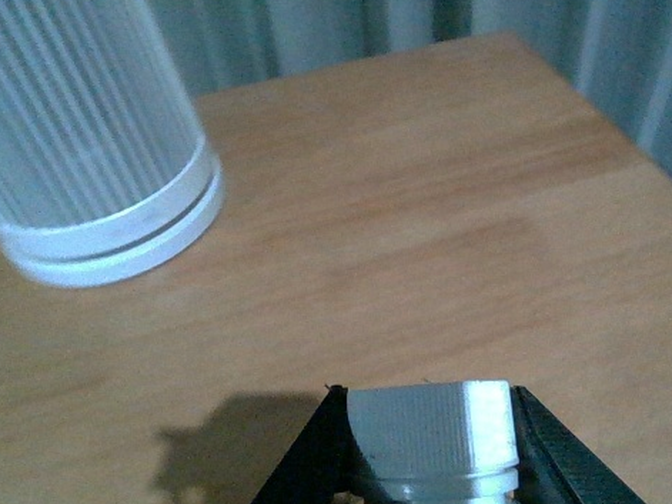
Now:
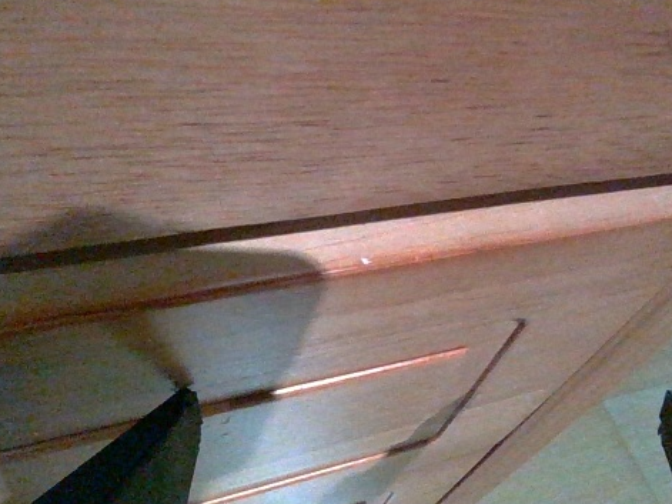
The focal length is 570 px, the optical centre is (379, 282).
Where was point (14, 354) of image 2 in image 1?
out of view
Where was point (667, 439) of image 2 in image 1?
on the gripper
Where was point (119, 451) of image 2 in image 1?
on the gripper
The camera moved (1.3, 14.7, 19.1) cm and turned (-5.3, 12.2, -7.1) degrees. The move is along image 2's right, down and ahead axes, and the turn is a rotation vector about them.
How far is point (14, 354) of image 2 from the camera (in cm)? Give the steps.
Match in image 1: out of view, so can't triangulate
Depth ≈ 7.6 cm
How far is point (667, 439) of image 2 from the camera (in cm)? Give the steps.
Match in image 1: it moves with the camera, so can't triangulate
Depth ≈ 10.0 cm
